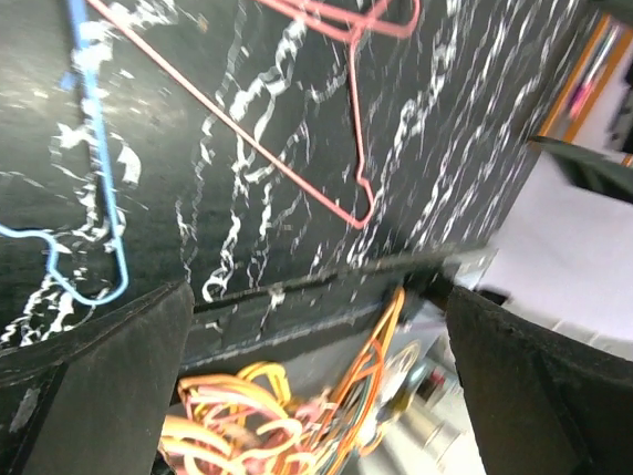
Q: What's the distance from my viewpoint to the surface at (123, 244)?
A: Looks like 312 mm.
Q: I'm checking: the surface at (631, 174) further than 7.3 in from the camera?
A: yep
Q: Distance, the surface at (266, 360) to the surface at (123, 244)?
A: 280 mm
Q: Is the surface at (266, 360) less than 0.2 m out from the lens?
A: nope
